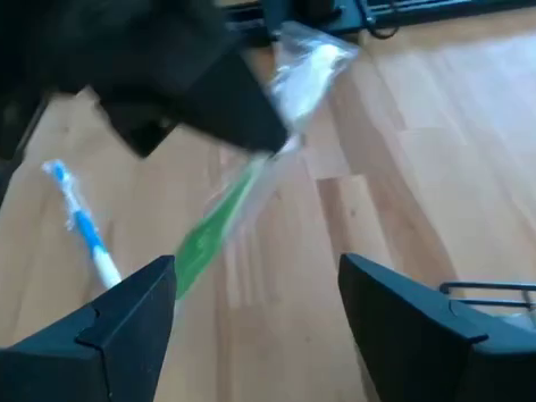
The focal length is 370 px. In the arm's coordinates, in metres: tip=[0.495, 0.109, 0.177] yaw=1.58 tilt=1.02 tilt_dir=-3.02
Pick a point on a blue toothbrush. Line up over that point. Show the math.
Blue toothbrush: pixel (85, 232)
Where the gripper would land: (289, 384)
Error right in the image ≈ -0.169 m
Error up in the image ≈ 0.125 m
Image right, in the arm's axes = (cos(yaw), sin(yaw)) = (cos(1.58), sin(1.58)) = (-0.009, 1.000)
Image up, in the arm's axes = (-sin(yaw), cos(yaw)) = (-1.000, -0.009)
Move = error right × image right + error up × image up = -0.169 × (-0.009, 1.000) + 0.125 × (-1.000, -0.009) = (-0.123, -0.170) m
Target = tip + move = (0.495, 0.109) + (-0.123, -0.170) = (0.372, -0.061) m
Length of the move = √((-0.123)² + (-0.170)²) = 0.210 m
Lined up before the move (within 0.02 m)? 0.210 ≥ 0.02, so no
